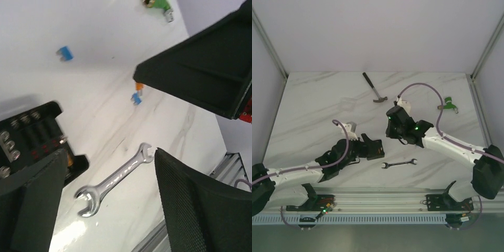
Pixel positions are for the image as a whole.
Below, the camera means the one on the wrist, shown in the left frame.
[request] Say how far the tool tip is from the fuse box located at (21,141). No need to be exact. Write numbers in words.
[reply] nine centimetres
